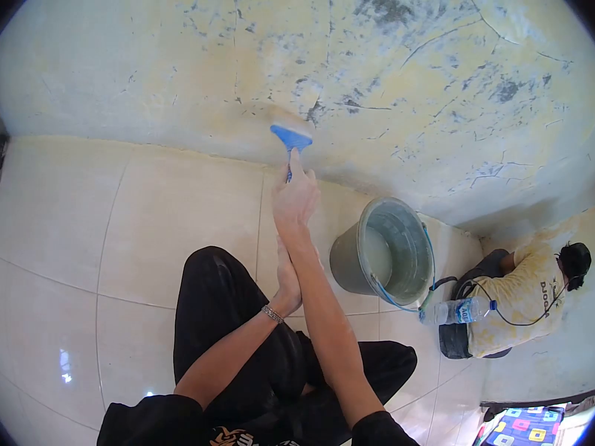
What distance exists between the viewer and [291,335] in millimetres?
440

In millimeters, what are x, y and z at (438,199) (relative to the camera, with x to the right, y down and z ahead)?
(554, -95, 773)

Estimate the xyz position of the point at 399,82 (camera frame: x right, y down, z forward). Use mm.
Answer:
(199, -274, 353)

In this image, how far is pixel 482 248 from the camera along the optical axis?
45.47 inches

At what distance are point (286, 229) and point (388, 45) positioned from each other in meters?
0.36

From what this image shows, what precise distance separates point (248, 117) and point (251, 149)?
0.401 ft

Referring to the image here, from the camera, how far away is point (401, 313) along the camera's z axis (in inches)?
27.84

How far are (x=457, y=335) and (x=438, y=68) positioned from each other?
36.25 inches

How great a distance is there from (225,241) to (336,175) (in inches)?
14.92

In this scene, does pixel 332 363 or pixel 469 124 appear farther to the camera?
pixel 469 124

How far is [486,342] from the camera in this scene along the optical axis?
22.64 inches

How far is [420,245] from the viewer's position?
0.60m

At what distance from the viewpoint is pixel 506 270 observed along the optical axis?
0.70 metres

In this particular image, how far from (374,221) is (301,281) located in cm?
38.6

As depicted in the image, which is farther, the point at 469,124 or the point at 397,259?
the point at 397,259

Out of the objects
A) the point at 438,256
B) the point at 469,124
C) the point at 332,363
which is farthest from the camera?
the point at 438,256

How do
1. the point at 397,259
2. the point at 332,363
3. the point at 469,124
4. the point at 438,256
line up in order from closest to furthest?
the point at 332,363 → the point at 469,124 → the point at 397,259 → the point at 438,256

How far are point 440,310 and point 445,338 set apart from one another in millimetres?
170

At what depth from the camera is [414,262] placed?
0.60 metres

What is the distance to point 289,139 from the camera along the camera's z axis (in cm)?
40.6

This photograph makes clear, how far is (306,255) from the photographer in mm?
339

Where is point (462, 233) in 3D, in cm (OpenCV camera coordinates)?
(95.4, 5.8, 107.6)
